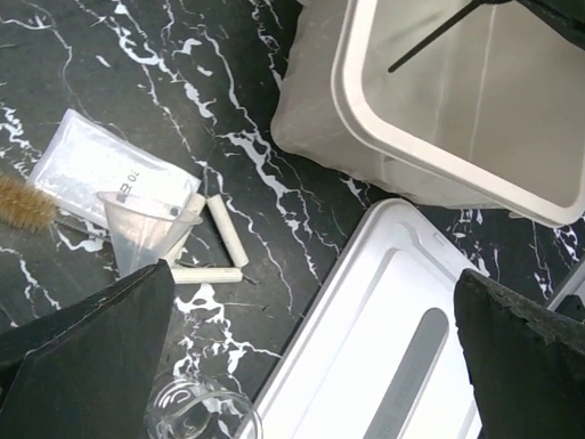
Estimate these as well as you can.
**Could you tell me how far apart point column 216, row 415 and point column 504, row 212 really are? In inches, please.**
13.7 inches or so.

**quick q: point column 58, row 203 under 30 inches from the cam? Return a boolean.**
True

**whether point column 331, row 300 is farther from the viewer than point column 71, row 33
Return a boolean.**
True

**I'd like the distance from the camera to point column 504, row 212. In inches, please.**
It's 19.9 inches away.

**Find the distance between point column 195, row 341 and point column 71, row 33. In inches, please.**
About 8.7 inches, straight-line.

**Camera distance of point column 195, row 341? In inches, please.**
It's roughly 13.8 inches from the lens.

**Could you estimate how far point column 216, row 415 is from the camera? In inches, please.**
Looks like 13.9 inches.

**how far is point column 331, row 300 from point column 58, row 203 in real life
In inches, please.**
About 8.1 inches.

